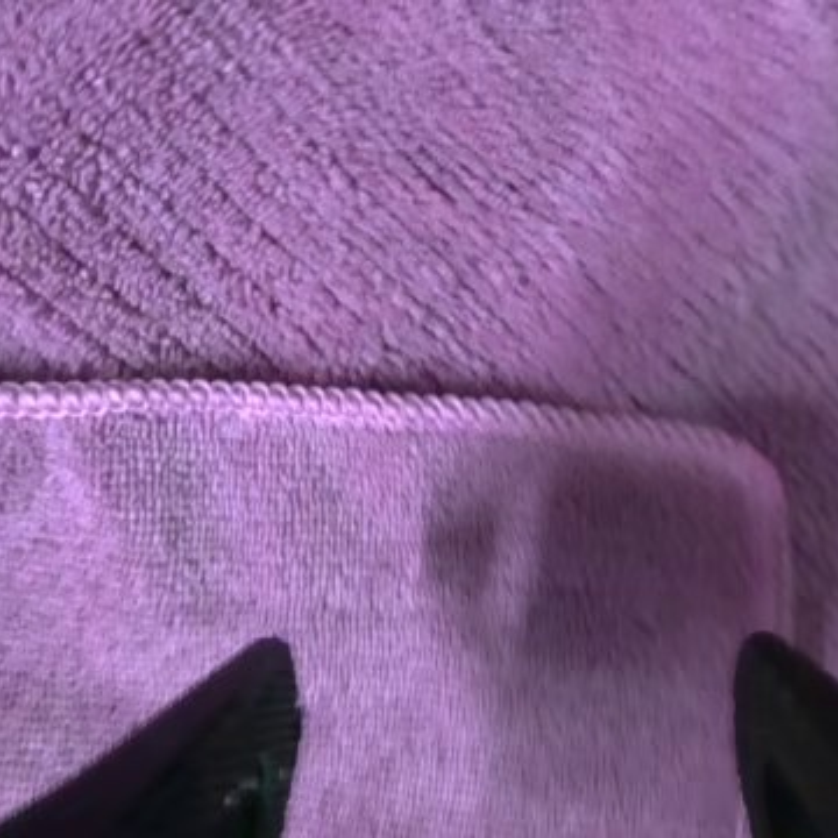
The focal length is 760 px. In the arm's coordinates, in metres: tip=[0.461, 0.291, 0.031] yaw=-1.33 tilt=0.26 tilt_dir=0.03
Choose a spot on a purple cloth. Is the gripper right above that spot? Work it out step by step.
Purple cloth: at (741, 217)
Spot straight below the gripper: (493, 577)
Gap right in the picture ≈ 0.040 m
Gap up in the picture ≈ 0.061 m
Picture right, in the arm's axes = (cos(yaw), sin(yaw)) = (cos(-1.33), sin(-1.33)) = (0.238, -0.971)
Picture up, in the arm's axes = (-sin(yaw), cos(yaw)) = (0.971, 0.238)
Move = gap right · picture right + gap up · picture up = 0.040 · (0.238, -0.971) + 0.061 · (0.971, 0.238) = (0.069, -0.024) m
Target = tip + move = (0.461, 0.291) + (0.069, -0.024) = (0.530, 0.267) m
Distance to move = √(0.069² + (-0.024)²) = 0.073 m
Lined up (within 0.02 m)? 0.073 ≥ 0.02, so no
